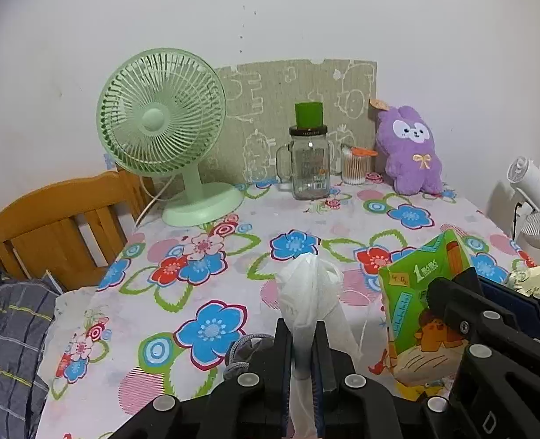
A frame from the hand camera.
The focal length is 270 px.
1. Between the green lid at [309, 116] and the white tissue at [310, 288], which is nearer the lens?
the white tissue
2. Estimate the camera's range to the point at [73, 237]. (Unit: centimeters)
67.0cm
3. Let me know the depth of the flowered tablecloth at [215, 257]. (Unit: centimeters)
39.5cm
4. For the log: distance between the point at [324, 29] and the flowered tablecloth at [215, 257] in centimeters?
52.8cm
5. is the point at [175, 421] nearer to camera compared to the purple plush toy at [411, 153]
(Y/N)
Y
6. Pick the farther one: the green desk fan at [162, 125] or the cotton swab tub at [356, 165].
the cotton swab tub
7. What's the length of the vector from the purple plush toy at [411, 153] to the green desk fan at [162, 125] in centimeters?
46.5cm
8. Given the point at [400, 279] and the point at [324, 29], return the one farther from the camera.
the point at [324, 29]
